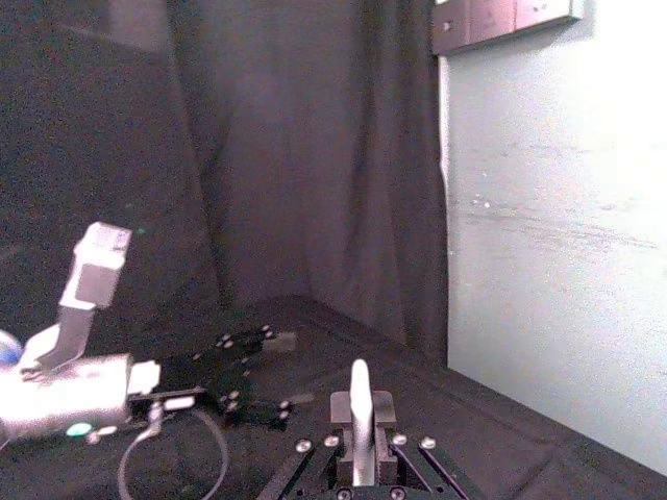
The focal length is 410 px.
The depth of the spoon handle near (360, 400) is 5.8 in.
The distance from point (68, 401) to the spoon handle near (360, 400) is 10.7 in.
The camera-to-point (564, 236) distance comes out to 27.6 in.
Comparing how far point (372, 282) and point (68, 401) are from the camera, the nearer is point (68, 401).
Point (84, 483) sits 16.2 in from the camera.
